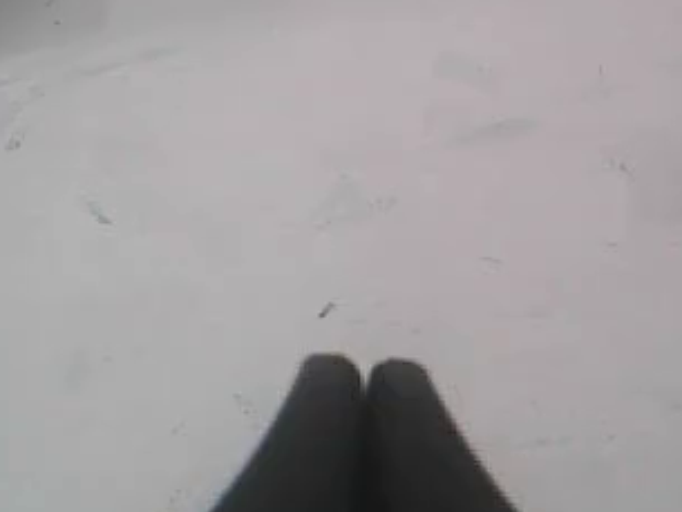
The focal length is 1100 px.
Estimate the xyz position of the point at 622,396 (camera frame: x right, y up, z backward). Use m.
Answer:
(0.075, -0.037, -0.300)

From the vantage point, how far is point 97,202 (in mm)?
409

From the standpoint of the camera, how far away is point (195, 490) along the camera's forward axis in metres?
0.305

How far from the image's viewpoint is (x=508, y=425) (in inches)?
11.82

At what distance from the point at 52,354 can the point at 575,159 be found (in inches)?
7.24

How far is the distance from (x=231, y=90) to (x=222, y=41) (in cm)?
4.1

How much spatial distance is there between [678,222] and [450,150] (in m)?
0.086

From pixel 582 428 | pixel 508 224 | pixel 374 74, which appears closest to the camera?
pixel 582 428

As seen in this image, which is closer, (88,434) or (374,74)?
(88,434)

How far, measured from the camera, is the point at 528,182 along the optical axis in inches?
14.66

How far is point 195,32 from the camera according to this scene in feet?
1.611

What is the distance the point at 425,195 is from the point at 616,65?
99 mm

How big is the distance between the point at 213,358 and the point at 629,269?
128 millimetres

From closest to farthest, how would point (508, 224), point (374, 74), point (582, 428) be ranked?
point (582, 428), point (508, 224), point (374, 74)

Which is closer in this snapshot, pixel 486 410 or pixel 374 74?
pixel 486 410

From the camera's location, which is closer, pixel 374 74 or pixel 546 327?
pixel 546 327

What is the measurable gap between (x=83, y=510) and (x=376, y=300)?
10.3cm

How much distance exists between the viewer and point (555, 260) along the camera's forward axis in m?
0.343

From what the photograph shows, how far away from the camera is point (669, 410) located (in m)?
0.294

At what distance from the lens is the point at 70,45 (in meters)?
0.503

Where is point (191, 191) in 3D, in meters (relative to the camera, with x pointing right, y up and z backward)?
(-0.055, 0.024, -0.403)

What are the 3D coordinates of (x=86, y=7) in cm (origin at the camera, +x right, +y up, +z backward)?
(-12.4, 12.0, -52.8)

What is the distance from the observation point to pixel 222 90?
45.0 cm
